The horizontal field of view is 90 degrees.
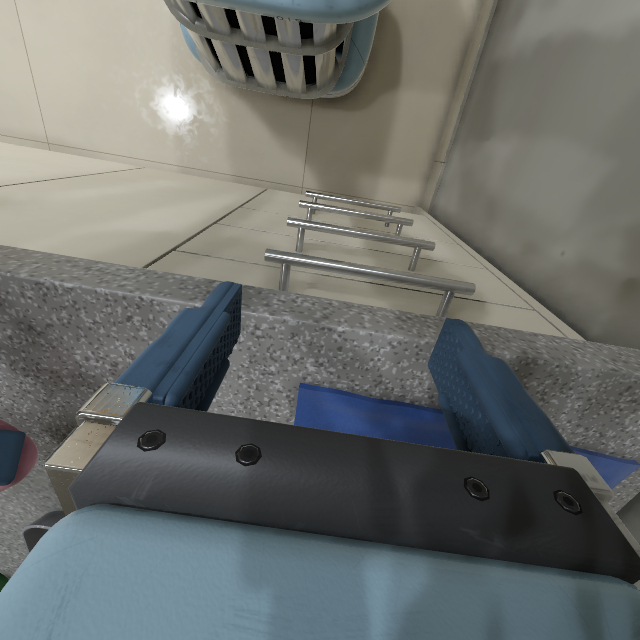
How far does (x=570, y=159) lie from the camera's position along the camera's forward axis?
16.30 inches

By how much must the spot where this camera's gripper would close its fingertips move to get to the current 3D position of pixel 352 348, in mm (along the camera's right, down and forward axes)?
(12, 16, 53)

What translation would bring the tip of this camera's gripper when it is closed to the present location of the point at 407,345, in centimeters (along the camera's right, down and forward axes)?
(4.7, 1.3, 5.0)

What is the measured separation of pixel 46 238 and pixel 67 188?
10.79 inches

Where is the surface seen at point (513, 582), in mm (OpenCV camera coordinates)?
(28, 38, 46)

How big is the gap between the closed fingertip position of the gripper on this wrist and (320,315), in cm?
5.5

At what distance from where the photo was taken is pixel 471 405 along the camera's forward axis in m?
0.114

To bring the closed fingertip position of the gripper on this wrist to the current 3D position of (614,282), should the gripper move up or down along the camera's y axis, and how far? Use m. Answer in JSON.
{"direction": "up", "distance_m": 0.041}

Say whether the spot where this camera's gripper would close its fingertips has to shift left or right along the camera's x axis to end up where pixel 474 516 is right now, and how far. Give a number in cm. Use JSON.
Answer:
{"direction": "right", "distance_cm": 1.7}

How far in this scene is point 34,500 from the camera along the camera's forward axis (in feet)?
1.035

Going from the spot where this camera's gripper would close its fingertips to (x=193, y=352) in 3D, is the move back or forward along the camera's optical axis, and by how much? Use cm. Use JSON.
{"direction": "back", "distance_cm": 5.6}

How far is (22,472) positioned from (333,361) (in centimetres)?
20.5

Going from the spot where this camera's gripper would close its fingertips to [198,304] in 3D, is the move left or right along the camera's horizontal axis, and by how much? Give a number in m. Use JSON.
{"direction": "left", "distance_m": 0.085}

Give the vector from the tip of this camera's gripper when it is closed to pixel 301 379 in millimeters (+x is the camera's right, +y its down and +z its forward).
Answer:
(-22, 39, 68)

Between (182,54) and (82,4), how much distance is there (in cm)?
26.4

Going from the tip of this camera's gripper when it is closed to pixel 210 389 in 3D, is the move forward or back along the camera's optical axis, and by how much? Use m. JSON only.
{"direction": "back", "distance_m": 0.037}

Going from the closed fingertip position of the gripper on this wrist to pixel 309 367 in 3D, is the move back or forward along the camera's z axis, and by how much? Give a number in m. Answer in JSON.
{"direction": "forward", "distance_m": 0.063}

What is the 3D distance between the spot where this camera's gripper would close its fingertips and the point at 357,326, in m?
0.051

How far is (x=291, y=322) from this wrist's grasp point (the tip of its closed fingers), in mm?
54

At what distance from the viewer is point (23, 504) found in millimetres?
320
